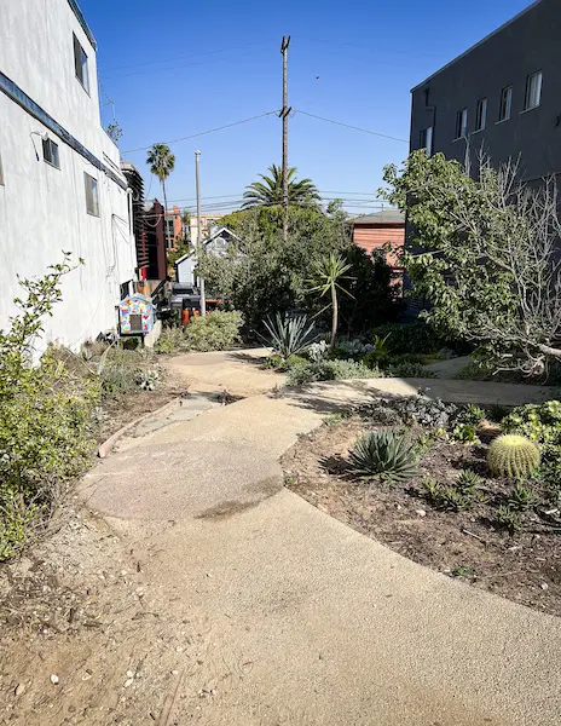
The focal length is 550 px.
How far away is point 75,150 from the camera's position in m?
12.0

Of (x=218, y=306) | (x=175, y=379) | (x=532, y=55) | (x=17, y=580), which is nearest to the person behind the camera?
(x=17, y=580)

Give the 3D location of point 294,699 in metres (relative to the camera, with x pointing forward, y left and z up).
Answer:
(2.94, -0.07, -1.80)

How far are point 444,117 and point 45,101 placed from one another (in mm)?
14482

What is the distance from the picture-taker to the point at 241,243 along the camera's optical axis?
20781mm

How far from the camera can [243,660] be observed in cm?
325

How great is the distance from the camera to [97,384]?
14.4 ft

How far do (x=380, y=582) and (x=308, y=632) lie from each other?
0.75 m

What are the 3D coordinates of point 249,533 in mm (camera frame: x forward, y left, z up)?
(4777, 268, -1475)

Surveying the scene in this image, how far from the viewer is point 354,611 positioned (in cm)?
366

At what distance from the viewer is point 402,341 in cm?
1538

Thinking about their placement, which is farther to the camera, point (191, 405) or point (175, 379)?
point (175, 379)

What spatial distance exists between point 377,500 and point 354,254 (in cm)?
1393

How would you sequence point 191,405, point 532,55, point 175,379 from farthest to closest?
point 532,55 → point 175,379 → point 191,405

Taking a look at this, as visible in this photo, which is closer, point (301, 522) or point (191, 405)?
point (301, 522)

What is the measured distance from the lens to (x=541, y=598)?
12.3ft

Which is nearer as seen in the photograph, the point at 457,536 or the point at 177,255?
the point at 457,536

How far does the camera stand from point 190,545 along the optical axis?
15.1 feet

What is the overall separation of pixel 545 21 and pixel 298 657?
15777mm

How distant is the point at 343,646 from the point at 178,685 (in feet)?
3.25

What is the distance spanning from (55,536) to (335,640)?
2485 mm

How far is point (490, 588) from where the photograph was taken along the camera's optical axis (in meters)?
3.87

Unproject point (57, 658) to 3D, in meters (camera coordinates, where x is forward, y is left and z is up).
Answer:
(3.24, 1.31, -1.74)
